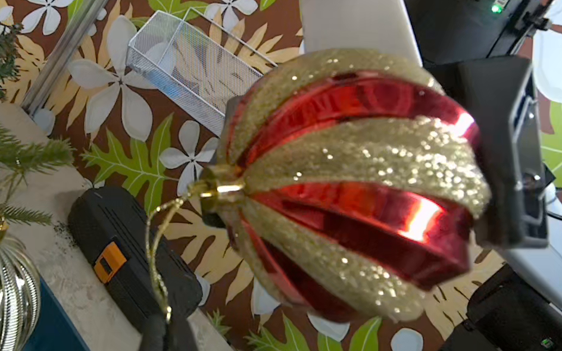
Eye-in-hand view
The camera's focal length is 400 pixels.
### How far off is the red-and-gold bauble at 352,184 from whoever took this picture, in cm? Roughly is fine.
about 10 cm

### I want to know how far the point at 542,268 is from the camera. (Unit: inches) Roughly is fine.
about 14 in

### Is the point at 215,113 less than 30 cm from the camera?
no

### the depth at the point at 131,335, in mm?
about 588 mm

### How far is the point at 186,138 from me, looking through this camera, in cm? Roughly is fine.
about 81 cm

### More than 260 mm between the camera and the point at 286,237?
no

